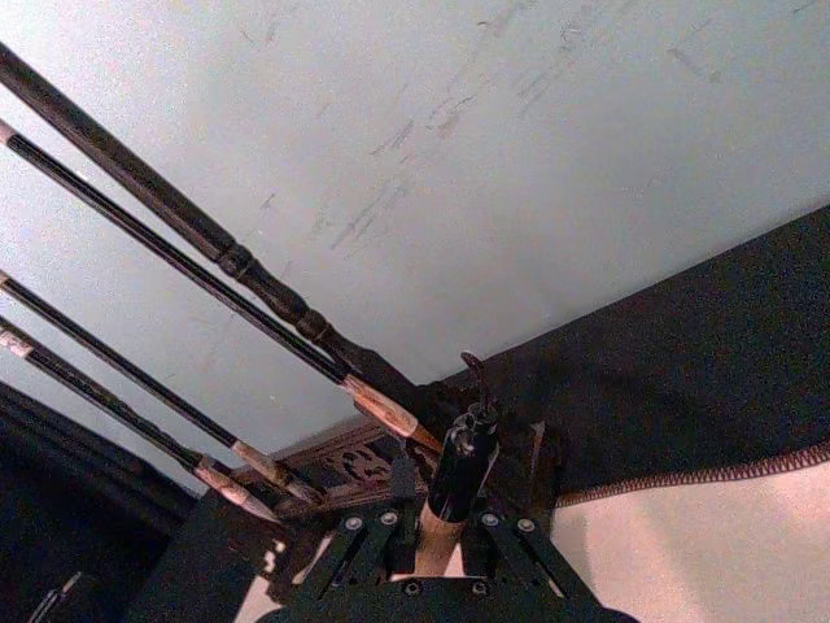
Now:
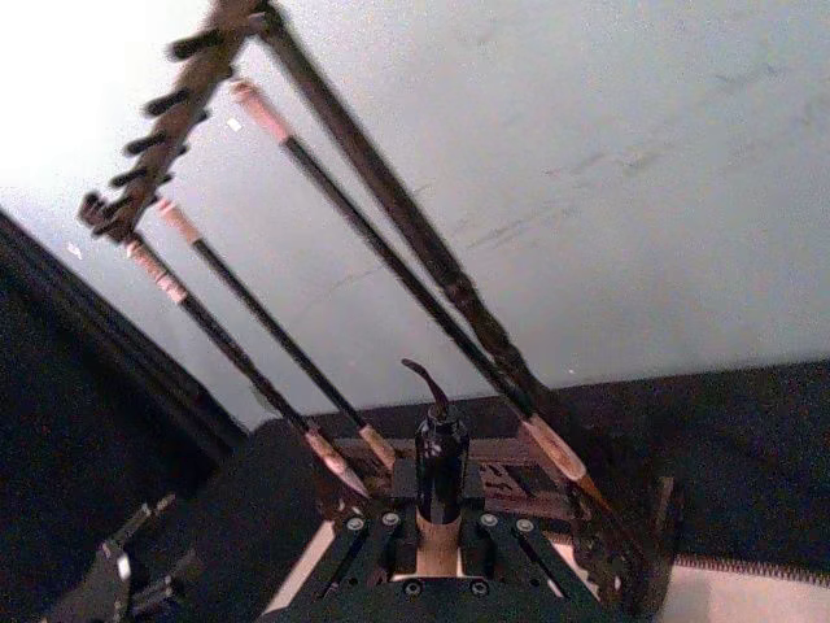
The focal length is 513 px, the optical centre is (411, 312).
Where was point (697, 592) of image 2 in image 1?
[575, 527]
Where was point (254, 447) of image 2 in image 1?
[203, 511]
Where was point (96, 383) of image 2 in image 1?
[25, 483]
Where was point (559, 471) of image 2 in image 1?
[392, 431]
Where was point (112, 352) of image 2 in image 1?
[37, 446]
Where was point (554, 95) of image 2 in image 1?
[350, 74]
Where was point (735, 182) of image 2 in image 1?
[533, 121]
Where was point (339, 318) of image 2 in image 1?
[243, 353]
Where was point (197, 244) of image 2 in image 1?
[6, 285]
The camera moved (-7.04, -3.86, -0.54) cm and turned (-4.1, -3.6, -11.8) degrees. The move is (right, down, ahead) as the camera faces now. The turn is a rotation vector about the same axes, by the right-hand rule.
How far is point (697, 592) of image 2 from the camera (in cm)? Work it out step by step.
Match in image 1: (575, 527)
Lens distortion: small
With the camera's turn undone = (575, 527) rotated by (4.1, 3.6, 11.8) degrees = (562, 521)
Shift in x = 562 - 697 = -135 px
Pixels from centre = 562 - 411 = 151 px
Depth = (focal length * move right - pixels from centre * move ahead) / shift = (513 * (-7.04) - 151 * (-0.54)) / (-135) = (-3611.52 - (-81.54)) / (-135) = -3529.98 / (-135) = 26.1 cm
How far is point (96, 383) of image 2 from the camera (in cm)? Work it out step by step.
Match in image 1: (25, 483)
Lens distortion: small
With the camera's turn undone = (25, 483) rotated by (4.1, 3.6, 11.8) degrees = (57, 363)
Shift in x = 57 - 96 = -39 px
Pixels from centre = 57 - 411 = -354 px
Depth = (focal length * move right - pixels from centre * move ahead) / shift = (513 * (-7.04) - (-354) * (-0.54)) / (-39) = (-3611.52 - 191.16) / (-39) = -3802.68 / (-39) = 97.5 cm
